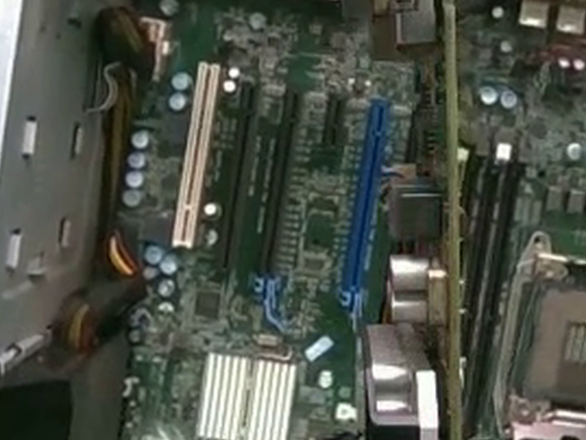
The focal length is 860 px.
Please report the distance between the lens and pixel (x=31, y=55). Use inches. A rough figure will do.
~11 inches.
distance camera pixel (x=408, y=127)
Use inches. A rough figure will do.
~16 inches.
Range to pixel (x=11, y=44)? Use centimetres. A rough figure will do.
~26 centimetres.
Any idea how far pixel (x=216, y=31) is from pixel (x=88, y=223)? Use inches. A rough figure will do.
~4 inches.
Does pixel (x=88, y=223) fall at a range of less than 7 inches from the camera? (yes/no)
No.
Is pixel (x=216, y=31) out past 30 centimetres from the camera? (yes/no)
Yes.
